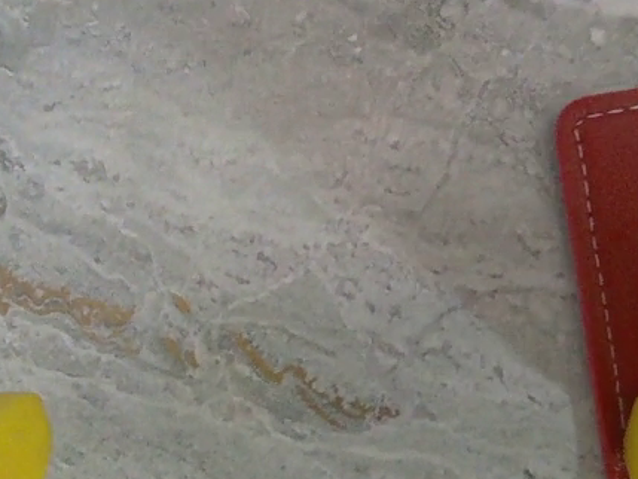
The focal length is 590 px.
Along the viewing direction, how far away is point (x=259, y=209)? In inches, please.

4.3

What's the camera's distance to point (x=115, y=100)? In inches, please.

4.6

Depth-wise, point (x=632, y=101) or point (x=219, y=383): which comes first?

point (x=632, y=101)

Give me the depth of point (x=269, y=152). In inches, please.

4.3

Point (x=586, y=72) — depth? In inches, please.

3.7

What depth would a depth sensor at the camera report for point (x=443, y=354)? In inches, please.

4.1

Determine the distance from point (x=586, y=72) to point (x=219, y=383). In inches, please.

3.4

